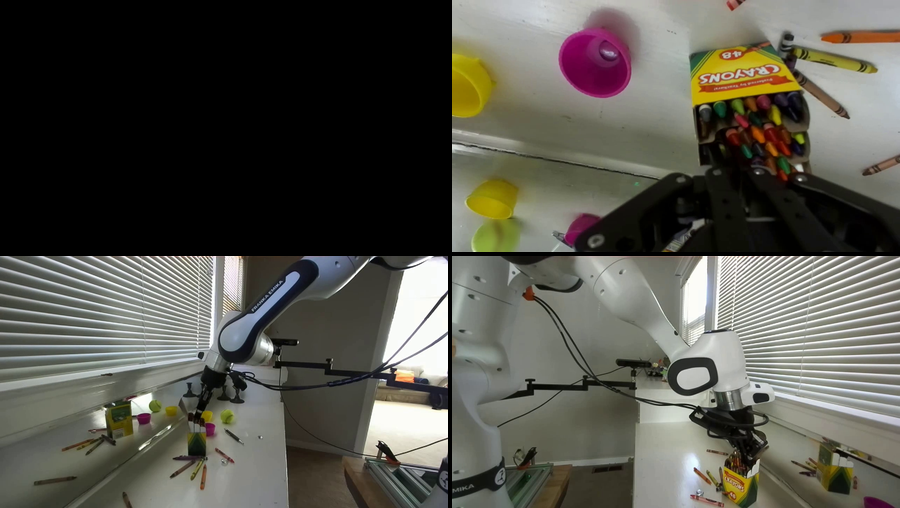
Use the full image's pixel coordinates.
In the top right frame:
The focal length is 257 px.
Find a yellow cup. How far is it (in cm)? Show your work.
Pixel: (467, 85)
Edge pixels: (473, 57), (473, 116)
Size in the image = 116 - 57 = 59 px
Real size ~ 5.5 cm
Distance = focal length * real size / size in the image = 257 * 5.5 / 59 = 24.0 cm
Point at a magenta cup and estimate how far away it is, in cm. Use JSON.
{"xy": [595, 63], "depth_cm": 24.0}
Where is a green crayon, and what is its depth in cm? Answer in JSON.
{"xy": [784, 164], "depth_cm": 17.2}
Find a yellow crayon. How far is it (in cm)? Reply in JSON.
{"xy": [835, 61], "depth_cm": 23.6}
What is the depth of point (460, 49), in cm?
24.0
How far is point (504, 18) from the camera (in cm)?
22.3
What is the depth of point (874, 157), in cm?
32.5
